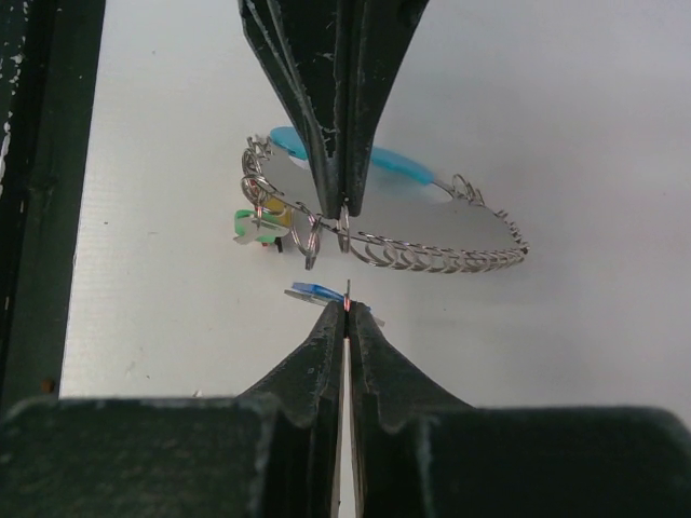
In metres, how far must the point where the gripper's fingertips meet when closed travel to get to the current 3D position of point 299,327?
0.132

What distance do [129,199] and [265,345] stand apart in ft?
0.384

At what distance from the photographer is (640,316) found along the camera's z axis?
32.7 cm

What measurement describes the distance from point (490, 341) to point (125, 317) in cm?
22.1

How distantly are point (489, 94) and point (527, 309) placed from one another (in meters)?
0.159

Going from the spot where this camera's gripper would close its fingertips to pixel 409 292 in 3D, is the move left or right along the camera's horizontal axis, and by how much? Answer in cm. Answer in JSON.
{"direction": "right", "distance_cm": 4.1}

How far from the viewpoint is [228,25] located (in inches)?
12.20

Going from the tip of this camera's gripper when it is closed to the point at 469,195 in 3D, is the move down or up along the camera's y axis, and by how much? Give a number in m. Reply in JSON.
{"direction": "up", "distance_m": 0.061}

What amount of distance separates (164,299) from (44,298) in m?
0.069

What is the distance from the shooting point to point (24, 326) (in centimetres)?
26.1

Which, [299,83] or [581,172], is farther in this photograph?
[581,172]

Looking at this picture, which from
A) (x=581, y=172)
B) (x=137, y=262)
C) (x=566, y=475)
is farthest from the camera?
(x=581, y=172)

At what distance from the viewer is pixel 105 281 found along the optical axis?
26.0 cm

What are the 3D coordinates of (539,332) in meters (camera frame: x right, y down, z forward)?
(0.130, 0.049, 0.308)

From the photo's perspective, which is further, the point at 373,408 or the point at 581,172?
the point at 581,172

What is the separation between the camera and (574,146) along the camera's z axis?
34.7cm

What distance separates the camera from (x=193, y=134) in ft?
0.947

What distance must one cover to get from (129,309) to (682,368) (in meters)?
0.371

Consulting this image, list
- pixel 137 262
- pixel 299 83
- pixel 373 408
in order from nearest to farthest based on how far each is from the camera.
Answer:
1. pixel 373 408
2. pixel 299 83
3. pixel 137 262

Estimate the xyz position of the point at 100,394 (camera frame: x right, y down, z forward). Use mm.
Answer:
(-131, 72, 248)

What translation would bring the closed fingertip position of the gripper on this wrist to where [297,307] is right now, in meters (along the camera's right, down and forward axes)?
(-0.029, 0.011, 0.129)

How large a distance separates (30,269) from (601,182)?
1.271 feet

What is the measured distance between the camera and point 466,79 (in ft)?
1.115

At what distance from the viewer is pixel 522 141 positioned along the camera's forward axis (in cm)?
33.8

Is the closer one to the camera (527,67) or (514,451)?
(514,451)

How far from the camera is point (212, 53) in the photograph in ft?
0.994

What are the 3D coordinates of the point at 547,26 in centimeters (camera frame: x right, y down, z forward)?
(16.2, -18.7, 36.7)
